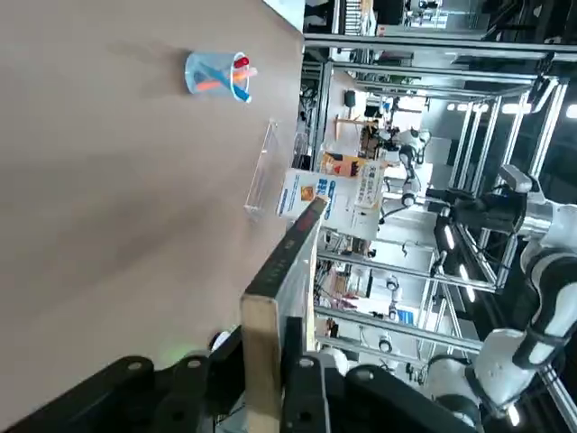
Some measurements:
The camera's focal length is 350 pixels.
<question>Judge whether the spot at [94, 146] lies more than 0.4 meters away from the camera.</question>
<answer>Yes.</answer>
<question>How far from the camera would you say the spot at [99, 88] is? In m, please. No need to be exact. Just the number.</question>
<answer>0.49</answer>
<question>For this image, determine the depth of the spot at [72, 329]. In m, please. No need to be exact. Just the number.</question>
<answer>0.51</answer>
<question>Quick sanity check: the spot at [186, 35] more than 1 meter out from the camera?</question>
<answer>No.</answer>
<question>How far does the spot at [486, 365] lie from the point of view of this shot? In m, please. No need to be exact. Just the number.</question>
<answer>0.81</answer>
